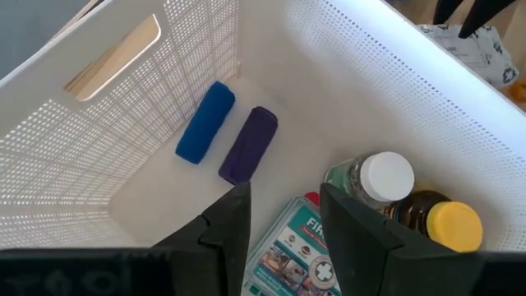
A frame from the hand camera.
[INFO] estimated width of the purple cylinder located at (248, 144) (mm): 40
[INFO] longest side of the purple cylinder located at (248, 144) (mm): 107
[INFO] nearer the camera, the white-capped jar located at (385, 178) or the blue cylinder located at (205, 122): white-capped jar
[INFO] closest to lens, the amber yellow-capped bottle located at (448, 226) or the purple cylinder located at (248, 144): amber yellow-capped bottle
[INFO] viewer distance to the green-white printed packet located at (293, 252) (mm): 301
